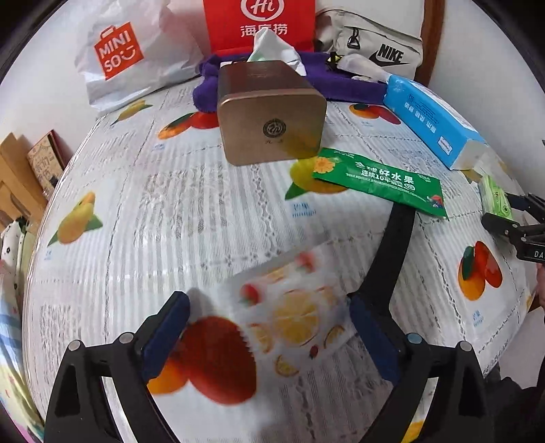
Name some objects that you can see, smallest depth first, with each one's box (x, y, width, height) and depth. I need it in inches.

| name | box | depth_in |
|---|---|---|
| clear fruit-print plastic bag | [220, 244, 133, 141] | 4.4 |
| black strap | [349, 203, 67, 113] | 4.4 |
| brown metal tissue box | [217, 61, 110, 105] | 5.1 |
| green packet | [312, 148, 135, 69] | 5.6 |
| purple cloth | [193, 52, 194, 60] | 8.5 |

